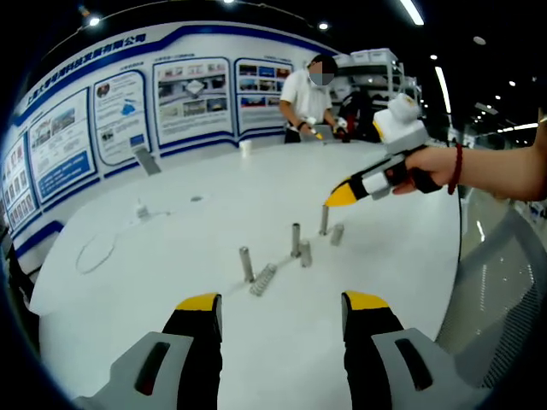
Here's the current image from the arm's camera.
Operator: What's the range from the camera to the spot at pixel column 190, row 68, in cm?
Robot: ~144.8 cm.
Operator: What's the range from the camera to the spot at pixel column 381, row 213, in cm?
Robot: ~38.0 cm.
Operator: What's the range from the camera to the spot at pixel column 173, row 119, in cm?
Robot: ~163.5 cm.
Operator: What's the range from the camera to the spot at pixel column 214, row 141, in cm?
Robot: ~206.6 cm.
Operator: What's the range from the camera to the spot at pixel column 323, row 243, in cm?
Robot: ~30.4 cm.
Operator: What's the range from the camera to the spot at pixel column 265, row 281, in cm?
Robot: ~23.7 cm.
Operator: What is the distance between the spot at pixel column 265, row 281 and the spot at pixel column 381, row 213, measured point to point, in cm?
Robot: ~31.2 cm.
